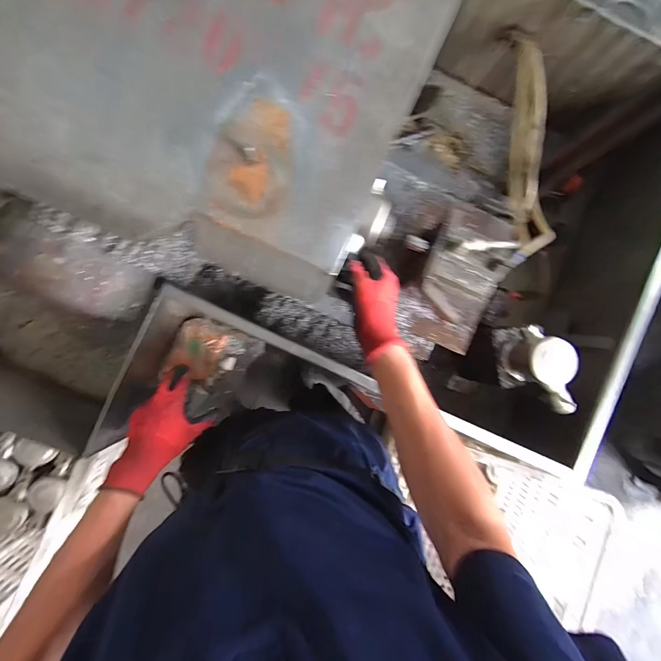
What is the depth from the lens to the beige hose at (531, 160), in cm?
55.8
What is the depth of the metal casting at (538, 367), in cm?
54.9
